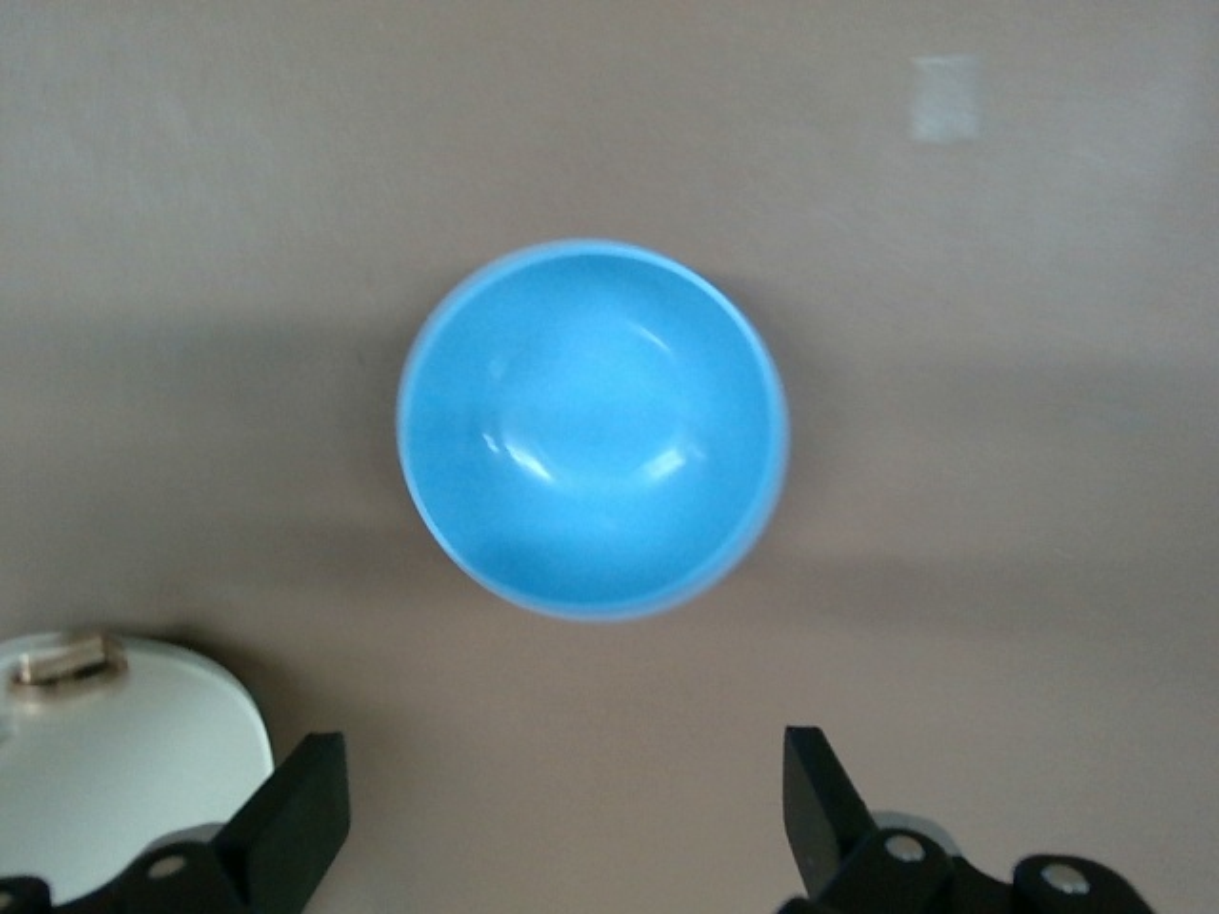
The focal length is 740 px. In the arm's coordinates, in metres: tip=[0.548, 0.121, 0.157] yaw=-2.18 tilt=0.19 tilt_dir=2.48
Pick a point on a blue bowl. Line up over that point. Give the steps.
Blue bowl: pixel (595, 414)
Spot straight below the gripper: (593, 521)
Gap right in the picture ~ 0.002 m
Gap up in the picture ~ 0.043 m
Picture right, in the arm's axes = (cos(yaw), sin(yaw)) = (cos(-2.18), sin(-2.18)) = (-0.572, -0.820)
Picture up, in the arm's axes = (-sin(yaw), cos(yaw)) = (0.820, -0.572)
Move = gap right * picture right + gap up * picture up = 0.002 * (-0.572, -0.820) + 0.043 * (0.820, -0.572) = (0.034, -0.026) m
Target = tip + move = (0.548, 0.121) + (0.034, -0.026) = (0.582, 0.095) m
Length of the move = sqrt(0.034**2 + (-0.026)**2) = 0.043 m
Lined up to begin with (within 0.02 m)? 0.043 >= 0.02, so no
